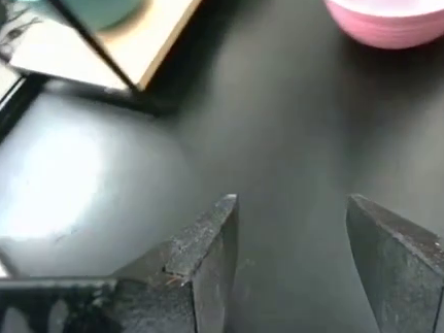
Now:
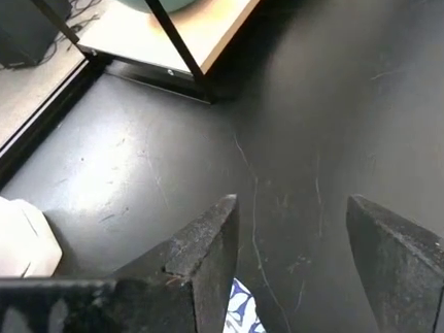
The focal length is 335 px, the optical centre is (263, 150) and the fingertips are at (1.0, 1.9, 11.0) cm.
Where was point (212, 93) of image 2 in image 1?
[154, 106]
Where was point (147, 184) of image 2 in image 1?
[96, 202]
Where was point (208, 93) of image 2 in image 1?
[150, 106]
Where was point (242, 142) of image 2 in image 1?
[191, 154]
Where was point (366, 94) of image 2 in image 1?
[315, 102]
